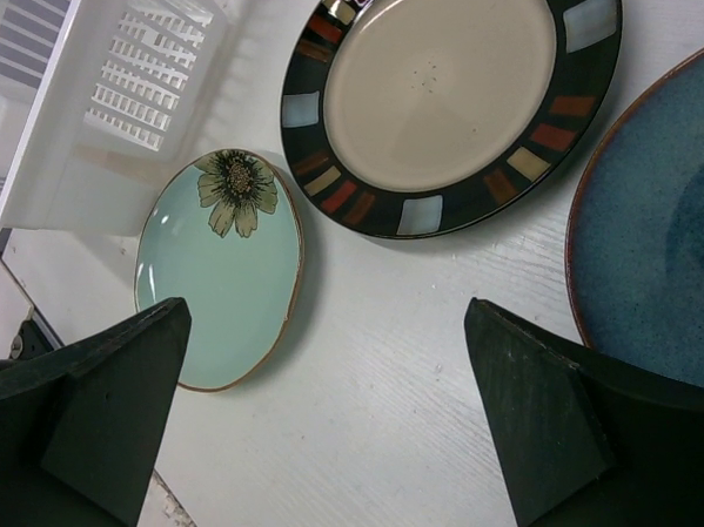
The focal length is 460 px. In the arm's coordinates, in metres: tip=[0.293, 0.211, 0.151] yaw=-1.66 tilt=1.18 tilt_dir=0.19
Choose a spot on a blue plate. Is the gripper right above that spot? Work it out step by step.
Blue plate: pixel (657, 234)
Spot straight below the gripper: (470, 328)
Gap right in the image ≈ 0.096 m
Gap up in the image ≈ 0.039 m
Image right, in the arm's axes = (cos(yaw), sin(yaw)) = (cos(-1.66), sin(-1.66)) = (-0.089, -0.996)
Image up, in the arm's axes = (-sin(yaw), cos(yaw)) = (0.996, -0.089)
Move = gap right × image right + gap up × image up = 0.096 × (-0.089, -0.996) + 0.039 × (0.996, -0.089) = (0.030, -0.099) m
Goal = tip + move = (0.293, 0.211) + (0.030, -0.099) = (0.323, 0.112) m
Distance to move = √(0.030² + (-0.099)²) = 0.103 m
Lined up (within 0.02 m)? 0.103 ≥ 0.02, so no
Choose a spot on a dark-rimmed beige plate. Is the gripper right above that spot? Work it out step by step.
Dark-rimmed beige plate: pixel (450, 80)
Spot straight below the gripper: (470, 328)
Gap right in the image ≈ 0.003 m
Gap up in the image ≈ 0.155 m
Image right, in the arm's axes = (cos(yaw), sin(yaw)) = (cos(-1.66), sin(-1.66)) = (-0.089, -0.996)
Image up, in the arm's axes = (-sin(yaw), cos(yaw)) = (0.996, -0.089)
Move = gap right × image right + gap up × image up = 0.003 × (-0.089, -0.996) + 0.155 × (0.996, -0.089) = (0.154, -0.017) m
Goal = tip + move = (0.293, 0.211) + (0.154, -0.017) = (0.447, 0.194) m
Distance to move = √(0.154² + (-0.017)²) = 0.155 m
Lined up (within 0.02 m)? 0.155 ≥ 0.02, so no
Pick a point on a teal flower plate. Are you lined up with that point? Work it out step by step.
Teal flower plate: pixel (222, 269)
Spot straight below the gripper: (470, 328)
Gap right in the image ≈ -0.204 m
Gap up in the image ≈ 0.055 m
Image right, in the arm's axes = (cos(yaw), sin(yaw)) = (cos(-1.66), sin(-1.66)) = (-0.089, -0.996)
Image up, in the arm's axes = (-sin(yaw), cos(yaw)) = (0.996, -0.089)
Move = gap right × image right + gap up × image up = -0.204 × (-0.089, -0.996) + 0.055 × (0.996, -0.089) = (0.073, 0.198) m
Goal = tip + move = (0.293, 0.211) + (0.073, 0.198) = (0.366, 0.409) m
Distance to move = √(0.073² + 0.198²) = 0.211 m
Lined up (within 0.02 m)? 0.211 ≥ 0.02, so no
